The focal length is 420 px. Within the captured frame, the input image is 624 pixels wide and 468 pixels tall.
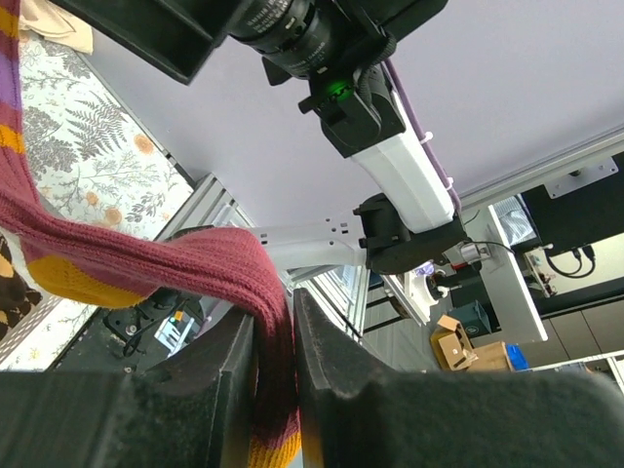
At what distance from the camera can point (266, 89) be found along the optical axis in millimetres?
753

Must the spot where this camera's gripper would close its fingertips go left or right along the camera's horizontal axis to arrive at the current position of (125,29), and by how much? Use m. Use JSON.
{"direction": "left", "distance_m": 0.067}

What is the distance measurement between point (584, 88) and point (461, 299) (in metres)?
4.008

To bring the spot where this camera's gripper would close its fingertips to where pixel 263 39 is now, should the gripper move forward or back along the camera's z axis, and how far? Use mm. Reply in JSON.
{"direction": "forward", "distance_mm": 109}

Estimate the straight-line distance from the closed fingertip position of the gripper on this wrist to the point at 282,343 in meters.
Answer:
0.034

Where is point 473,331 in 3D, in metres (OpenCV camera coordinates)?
(1.637, 1.002, 4.369)

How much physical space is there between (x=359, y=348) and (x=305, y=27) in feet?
0.774

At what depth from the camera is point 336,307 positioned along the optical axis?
3.618 feet

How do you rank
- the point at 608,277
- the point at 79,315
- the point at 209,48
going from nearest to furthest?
the point at 209,48
the point at 79,315
the point at 608,277

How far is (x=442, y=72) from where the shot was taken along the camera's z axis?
0.681m

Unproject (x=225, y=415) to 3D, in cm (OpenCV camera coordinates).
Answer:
(-1.5, 3.1, 7.0)

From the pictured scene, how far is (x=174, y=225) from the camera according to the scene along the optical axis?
72.1 cm

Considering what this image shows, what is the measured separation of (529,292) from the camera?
3.091 feet

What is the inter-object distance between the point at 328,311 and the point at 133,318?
575 mm

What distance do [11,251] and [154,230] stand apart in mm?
233

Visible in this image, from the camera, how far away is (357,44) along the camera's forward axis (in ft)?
0.977

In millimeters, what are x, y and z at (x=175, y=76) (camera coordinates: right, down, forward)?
(-64, -73, 191)

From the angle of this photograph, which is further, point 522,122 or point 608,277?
point 608,277

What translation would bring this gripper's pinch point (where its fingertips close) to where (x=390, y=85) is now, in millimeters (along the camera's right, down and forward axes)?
(77, -143, 204)

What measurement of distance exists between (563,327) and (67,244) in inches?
200.90

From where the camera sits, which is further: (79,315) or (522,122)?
(522,122)

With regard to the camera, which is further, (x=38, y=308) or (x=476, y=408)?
(x=38, y=308)

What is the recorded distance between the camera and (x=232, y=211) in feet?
2.871

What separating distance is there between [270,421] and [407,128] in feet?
0.990

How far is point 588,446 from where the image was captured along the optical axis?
3.2cm

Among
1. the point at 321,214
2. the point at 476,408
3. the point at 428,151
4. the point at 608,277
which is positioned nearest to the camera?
the point at 476,408

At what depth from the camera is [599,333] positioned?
162.11 inches
